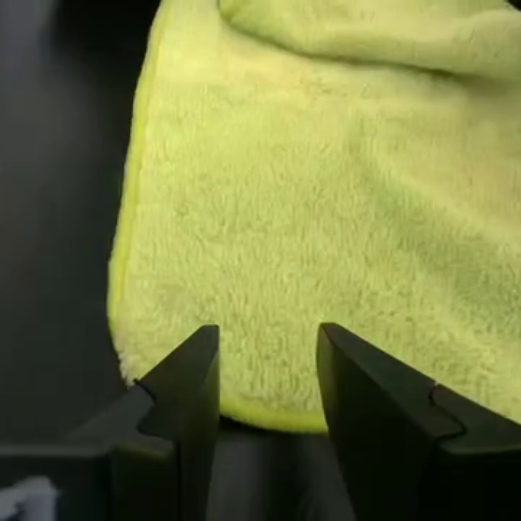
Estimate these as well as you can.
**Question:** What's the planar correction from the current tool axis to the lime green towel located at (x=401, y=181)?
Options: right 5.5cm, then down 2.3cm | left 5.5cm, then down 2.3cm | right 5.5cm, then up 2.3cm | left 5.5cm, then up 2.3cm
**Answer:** right 5.5cm, then up 2.3cm

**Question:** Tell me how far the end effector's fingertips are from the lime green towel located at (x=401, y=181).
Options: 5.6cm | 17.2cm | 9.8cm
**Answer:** 9.8cm

